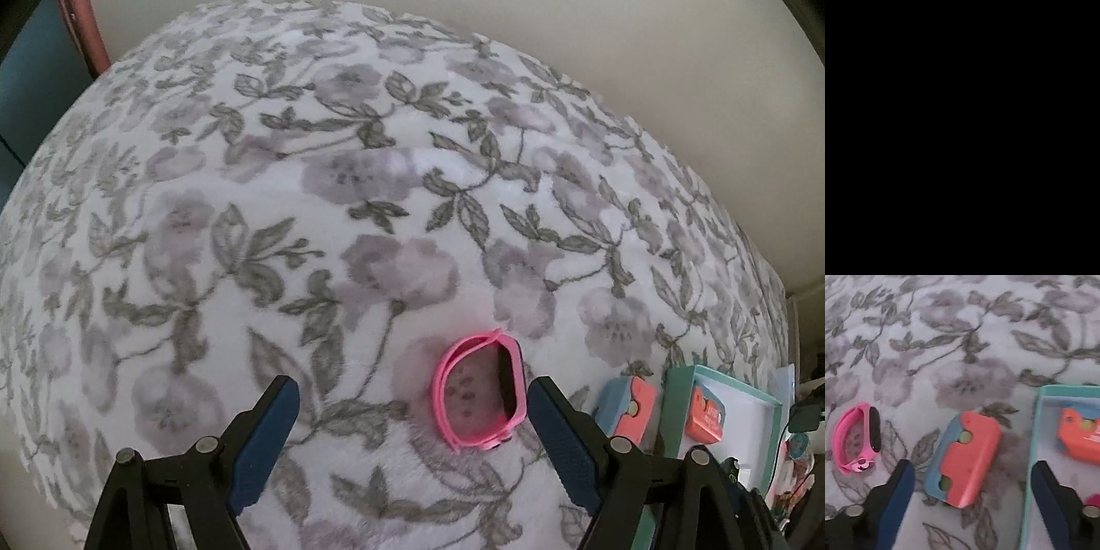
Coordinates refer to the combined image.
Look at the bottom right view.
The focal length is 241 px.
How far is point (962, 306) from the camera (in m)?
0.266
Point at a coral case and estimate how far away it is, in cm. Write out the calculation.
Location: (966, 459)
Edges: (943, 502), (980, 414)
Apparent span = sqrt((980 - 943)^2 + (502 - 414)^2) = 95 px
Real span: about 7.1 cm
Depth = focal length * real span / apparent span = 241 * 7.1 / 95 = 18.0 cm
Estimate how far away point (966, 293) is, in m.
0.285
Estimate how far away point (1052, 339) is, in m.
0.223
